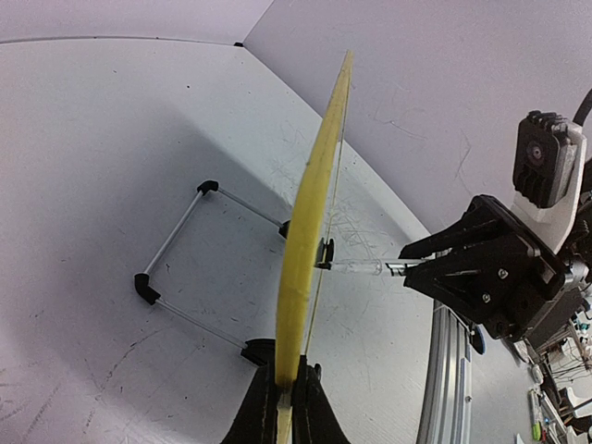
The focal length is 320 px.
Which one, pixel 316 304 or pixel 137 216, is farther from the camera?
pixel 316 304

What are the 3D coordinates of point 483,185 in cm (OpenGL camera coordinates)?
(47.4, 7.4, -66.3)

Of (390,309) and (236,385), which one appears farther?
(390,309)

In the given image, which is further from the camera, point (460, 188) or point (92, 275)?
point (460, 188)

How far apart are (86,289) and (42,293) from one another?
34mm

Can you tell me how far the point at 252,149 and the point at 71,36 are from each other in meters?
0.363

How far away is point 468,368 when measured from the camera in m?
0.414

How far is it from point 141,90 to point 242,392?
377mm

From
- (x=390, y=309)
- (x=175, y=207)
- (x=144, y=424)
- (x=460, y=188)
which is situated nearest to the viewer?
(x=144, y=424)

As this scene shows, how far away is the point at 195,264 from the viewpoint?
0.265m

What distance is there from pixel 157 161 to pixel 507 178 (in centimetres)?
74.1

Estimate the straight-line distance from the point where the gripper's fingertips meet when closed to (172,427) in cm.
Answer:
13.7

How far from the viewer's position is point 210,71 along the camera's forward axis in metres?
0.529

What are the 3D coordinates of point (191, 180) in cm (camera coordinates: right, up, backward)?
(-10.3, 3.8, -32.7)

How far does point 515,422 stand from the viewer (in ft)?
1.431

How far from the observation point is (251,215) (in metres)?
0.353

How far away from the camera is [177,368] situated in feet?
0.645

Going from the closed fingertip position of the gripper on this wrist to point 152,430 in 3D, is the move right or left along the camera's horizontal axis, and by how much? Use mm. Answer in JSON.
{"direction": "left", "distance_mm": 88}

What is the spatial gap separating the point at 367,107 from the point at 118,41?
565 mm

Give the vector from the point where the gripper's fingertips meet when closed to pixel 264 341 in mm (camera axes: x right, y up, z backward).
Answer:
(-21, -54, -157)

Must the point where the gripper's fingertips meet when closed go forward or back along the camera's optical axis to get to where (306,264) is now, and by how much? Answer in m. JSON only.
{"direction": "back", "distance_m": 0.035}

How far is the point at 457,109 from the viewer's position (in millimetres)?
635

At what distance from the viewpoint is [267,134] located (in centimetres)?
50.4

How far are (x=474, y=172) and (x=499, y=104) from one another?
0.175 m

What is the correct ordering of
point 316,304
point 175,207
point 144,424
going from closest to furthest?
point 144,424 < point 175,207 < point 316,304

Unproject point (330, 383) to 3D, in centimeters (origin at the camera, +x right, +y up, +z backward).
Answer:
(4.1, -16.0, -27.1)

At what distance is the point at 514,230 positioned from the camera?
0.166 meters
